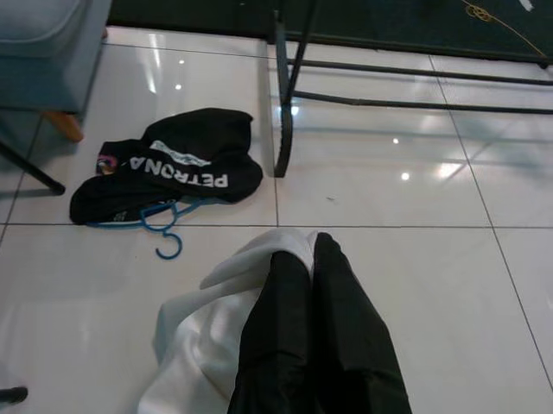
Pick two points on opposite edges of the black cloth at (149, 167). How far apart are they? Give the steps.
Real size ~ 34.5 cm
Endpoints: (89, 178), (248, 150)
Size in pixels = sqrt((248 - 89)**2 + (178 - 150)**2) = 161 px
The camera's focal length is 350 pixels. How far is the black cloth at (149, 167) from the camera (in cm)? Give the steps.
Depth = focal length * real size / size in pixels = 350 * 34.5 / 161 = 75.0 cm
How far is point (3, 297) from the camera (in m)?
0.618
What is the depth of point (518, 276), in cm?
83.3
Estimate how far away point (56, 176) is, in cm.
73.1
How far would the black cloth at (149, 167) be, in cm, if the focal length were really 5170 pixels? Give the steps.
Depth = focal length * real size / size in pixels = 5170 * 34.5 / 161 = 1107.9 cm
